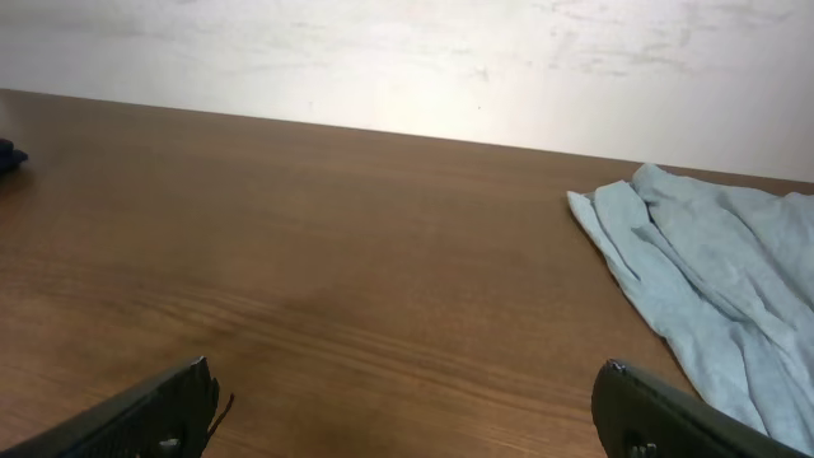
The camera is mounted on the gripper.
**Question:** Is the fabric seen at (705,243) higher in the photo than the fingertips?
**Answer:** yes

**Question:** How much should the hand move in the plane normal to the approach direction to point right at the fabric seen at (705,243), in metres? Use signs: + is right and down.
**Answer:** 0.279, 0.100

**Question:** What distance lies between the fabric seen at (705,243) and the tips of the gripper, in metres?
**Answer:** 0.402

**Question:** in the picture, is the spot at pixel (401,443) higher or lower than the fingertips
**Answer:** lower

